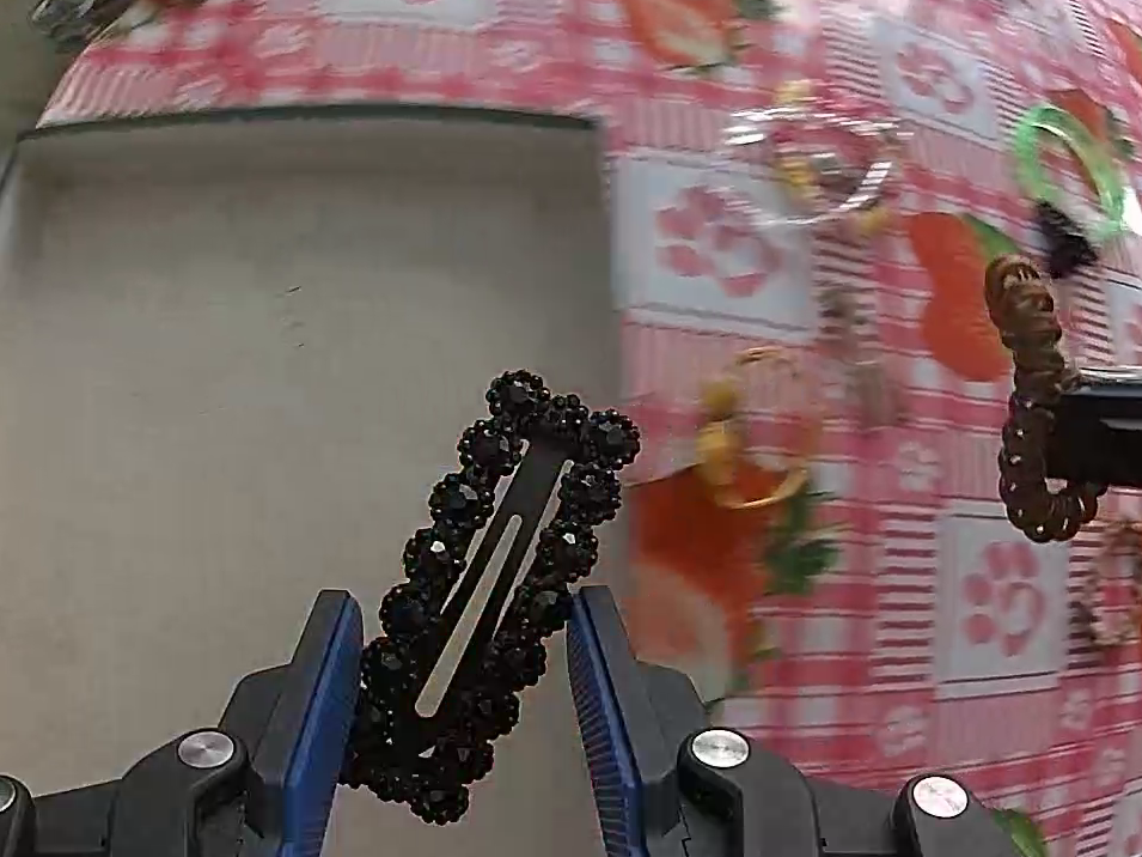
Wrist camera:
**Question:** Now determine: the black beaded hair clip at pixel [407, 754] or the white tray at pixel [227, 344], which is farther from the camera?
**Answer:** The white tray.

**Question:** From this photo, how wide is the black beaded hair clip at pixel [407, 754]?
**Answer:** 2.9 cm.

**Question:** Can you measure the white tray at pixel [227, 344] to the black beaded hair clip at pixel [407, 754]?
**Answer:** 15.6 cm.

